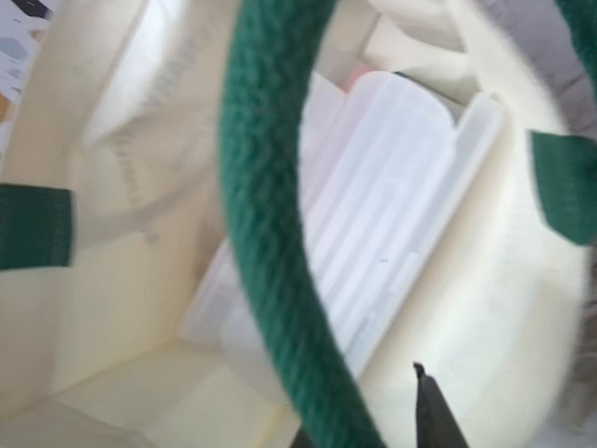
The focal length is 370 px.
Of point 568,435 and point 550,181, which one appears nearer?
point 550,181

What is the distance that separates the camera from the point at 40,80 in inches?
8.42

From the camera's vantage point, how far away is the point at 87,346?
25.8 centimetres

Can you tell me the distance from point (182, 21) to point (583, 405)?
326 millimetres

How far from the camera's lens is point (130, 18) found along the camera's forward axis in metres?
0.219

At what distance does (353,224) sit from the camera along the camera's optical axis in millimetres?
227

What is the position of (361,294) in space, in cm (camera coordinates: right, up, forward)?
(4.0, -3.9, 22.0)

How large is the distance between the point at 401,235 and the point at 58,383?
0.207 m

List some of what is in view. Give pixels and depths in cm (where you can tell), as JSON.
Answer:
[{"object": "green handle", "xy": [260, 148]}, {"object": "translucent ribbed pencil case", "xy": [389, 181], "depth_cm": 21.8}, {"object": "cream canvas bag", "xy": [114, 316], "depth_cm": 26.9}]

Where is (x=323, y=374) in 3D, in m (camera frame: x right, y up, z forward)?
(0.005, -0.022, 0.060)

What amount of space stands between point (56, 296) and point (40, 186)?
0.057 m

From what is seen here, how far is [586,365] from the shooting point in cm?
20.8

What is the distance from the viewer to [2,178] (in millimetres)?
212

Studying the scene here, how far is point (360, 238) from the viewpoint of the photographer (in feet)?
0.736

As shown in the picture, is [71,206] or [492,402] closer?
[492,402]

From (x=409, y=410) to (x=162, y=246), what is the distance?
0.200 metres

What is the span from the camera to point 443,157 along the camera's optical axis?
0.202 m
